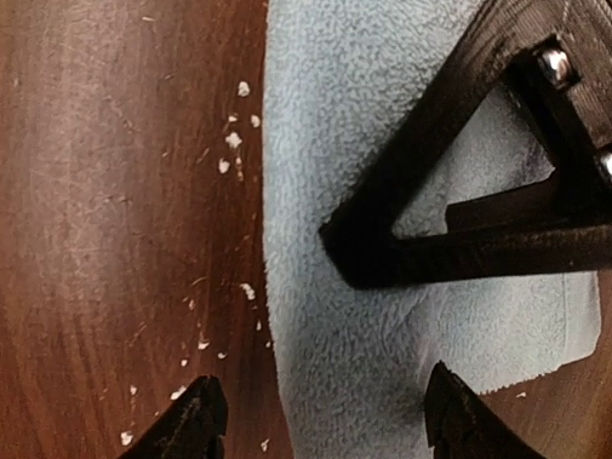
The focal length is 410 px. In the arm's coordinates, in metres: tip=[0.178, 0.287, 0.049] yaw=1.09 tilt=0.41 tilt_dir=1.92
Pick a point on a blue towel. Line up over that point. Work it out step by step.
Blue towel: pixel (327, 72)
Spot straight below the gripper: (326, 395)
Error right in the image ≈ 0.002 m
Error up in the image ≈ 0.078 m
Image right, in the arm's axes = (cos(yaw), sin(yaw)) = (cos(1.09), sin(1.09)) = (0.462, 0.887)
Image up, in the arm's axes = (-sin(yaw), cos(yaw)) = (-0.887, 0.462)
Move = error right × image right + error up × image up = 0.002 × (0.462, 0.887) + 0.078 × (-0.887, 0.462) = (-0.068, 0.038) m
Goal = tip + move = (0.178, 0.287) + (-0.068, 0.038) = (0.110, 0.325) m
Length of the move = √((-0.068)² + 0.038²) = 0.078 m
Lined up before moving (within 0.02 m)? 0.078 ≥ 0.02, so no
